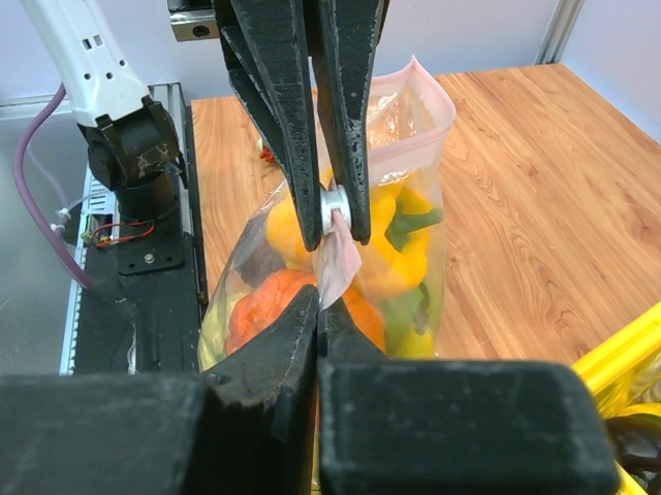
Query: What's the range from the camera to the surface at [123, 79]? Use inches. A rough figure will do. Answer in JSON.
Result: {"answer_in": 16}
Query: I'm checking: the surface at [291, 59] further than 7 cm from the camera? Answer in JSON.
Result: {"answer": true}
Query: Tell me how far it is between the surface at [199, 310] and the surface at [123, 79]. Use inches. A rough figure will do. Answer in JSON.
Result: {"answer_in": 9}
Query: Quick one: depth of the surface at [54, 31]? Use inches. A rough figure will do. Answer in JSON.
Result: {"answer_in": 15}
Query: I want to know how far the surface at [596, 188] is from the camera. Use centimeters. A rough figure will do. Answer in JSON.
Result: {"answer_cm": 61}
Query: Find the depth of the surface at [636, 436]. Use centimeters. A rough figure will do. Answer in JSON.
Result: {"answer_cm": 23}
